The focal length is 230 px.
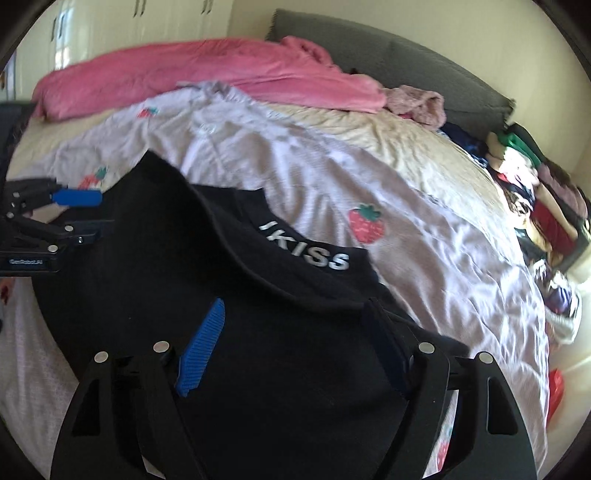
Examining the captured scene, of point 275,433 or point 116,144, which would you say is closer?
point 275,433

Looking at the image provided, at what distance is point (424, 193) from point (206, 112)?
0.484 metres

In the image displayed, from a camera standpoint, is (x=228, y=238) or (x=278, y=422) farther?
(x=228, y=238)

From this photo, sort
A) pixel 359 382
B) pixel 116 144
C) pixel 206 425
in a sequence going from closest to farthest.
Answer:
pixel 206 425
pixel 359 382
pixel 116 144

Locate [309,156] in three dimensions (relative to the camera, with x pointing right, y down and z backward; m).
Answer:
(0.022, -0.131, -0.341)

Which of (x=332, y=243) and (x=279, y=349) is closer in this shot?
(x=279, y=349)

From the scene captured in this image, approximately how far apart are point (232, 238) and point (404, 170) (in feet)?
1.514

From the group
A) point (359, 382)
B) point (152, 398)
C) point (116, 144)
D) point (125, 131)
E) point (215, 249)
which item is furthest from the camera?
point (125, 131)

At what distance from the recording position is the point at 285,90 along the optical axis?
633mm

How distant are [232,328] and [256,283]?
4.0 cm

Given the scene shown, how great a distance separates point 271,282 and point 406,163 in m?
0.525

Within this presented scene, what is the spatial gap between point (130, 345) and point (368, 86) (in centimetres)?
109.7

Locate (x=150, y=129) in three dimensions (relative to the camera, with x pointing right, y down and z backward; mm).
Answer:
(-286, -220, -343)

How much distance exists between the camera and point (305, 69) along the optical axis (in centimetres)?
66.6

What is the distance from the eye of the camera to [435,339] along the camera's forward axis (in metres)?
0.165

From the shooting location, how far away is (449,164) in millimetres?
702

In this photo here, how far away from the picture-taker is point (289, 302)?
17.0 centimetres

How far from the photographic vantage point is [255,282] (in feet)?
0.571

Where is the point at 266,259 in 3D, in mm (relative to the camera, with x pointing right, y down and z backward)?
(-25, 17, -199)

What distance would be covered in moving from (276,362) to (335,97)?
0.834 m

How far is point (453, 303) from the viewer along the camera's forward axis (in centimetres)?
21.3

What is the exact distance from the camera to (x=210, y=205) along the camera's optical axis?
0.224m

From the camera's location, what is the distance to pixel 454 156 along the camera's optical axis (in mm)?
828
